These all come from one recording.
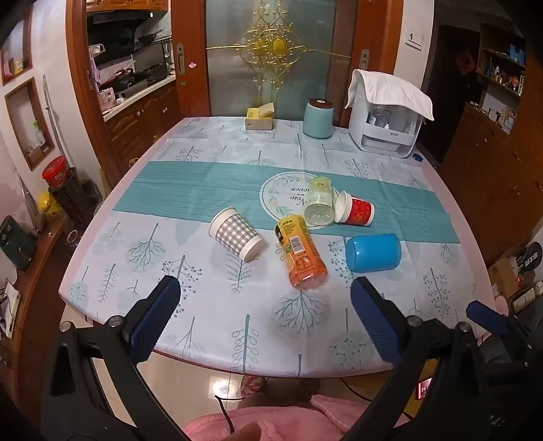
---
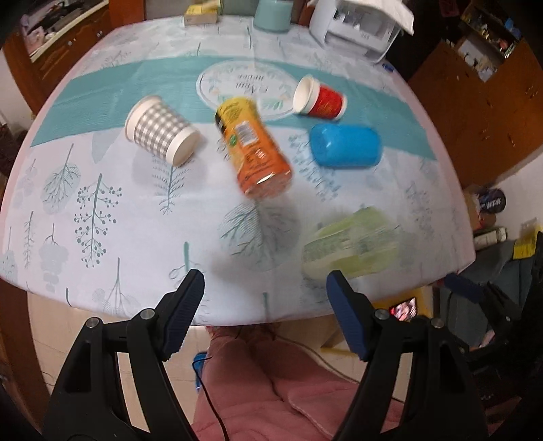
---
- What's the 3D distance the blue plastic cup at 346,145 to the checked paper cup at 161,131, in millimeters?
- Approximately 247 millimetres.
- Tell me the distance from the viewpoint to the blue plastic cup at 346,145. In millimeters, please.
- It's about 272 millimetres away.
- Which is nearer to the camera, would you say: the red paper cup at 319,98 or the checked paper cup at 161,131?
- Closer: the checked paper cup
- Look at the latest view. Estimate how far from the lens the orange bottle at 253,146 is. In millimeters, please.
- Somewhere near 226 millimetres.
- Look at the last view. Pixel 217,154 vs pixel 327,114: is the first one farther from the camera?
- No
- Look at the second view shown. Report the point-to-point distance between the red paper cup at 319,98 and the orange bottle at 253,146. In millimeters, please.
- 169 millimetres or so.
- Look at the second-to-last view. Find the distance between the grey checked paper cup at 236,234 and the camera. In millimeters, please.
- Around 366 millimetres.
